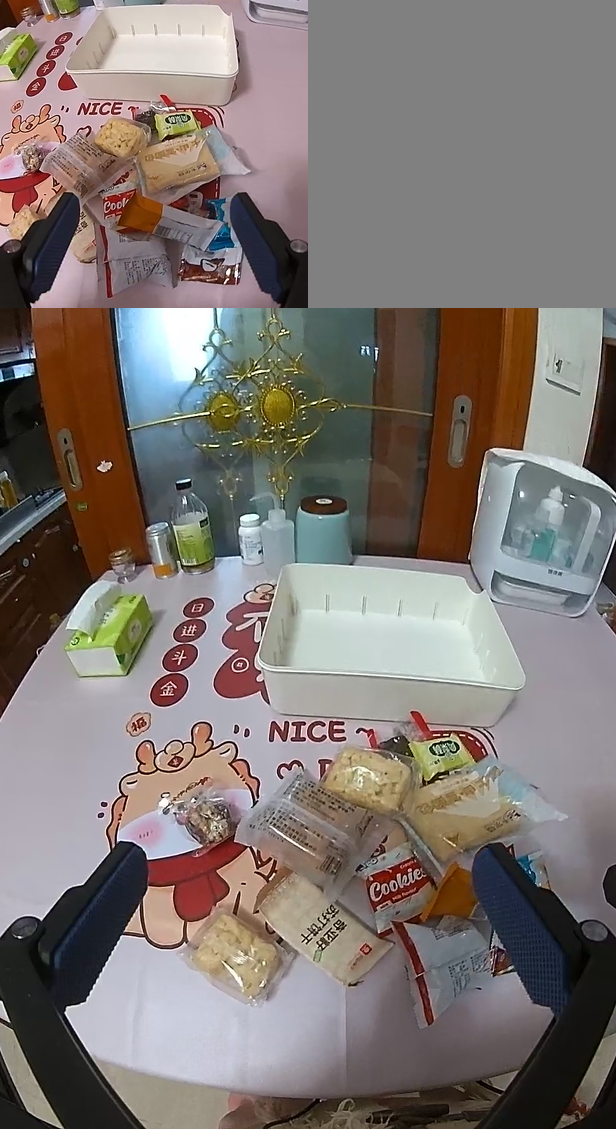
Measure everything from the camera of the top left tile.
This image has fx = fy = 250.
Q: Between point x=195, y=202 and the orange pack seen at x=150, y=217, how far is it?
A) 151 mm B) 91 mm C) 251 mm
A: B) 91 mm
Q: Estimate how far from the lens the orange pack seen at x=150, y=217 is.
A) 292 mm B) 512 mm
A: A) 292 mm
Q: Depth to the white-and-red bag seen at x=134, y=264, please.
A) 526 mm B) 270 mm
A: B) 270 mm
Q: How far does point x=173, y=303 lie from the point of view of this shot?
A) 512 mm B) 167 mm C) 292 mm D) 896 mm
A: C) 292 mm
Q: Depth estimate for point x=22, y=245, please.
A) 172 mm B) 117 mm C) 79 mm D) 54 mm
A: C) 79 mm
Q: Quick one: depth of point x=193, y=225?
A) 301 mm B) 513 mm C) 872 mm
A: A) 301 mm
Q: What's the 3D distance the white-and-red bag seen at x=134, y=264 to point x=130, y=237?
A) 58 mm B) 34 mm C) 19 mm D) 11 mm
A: B) 34 mm
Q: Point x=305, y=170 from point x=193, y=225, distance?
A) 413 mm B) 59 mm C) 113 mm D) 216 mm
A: D) 216 mm
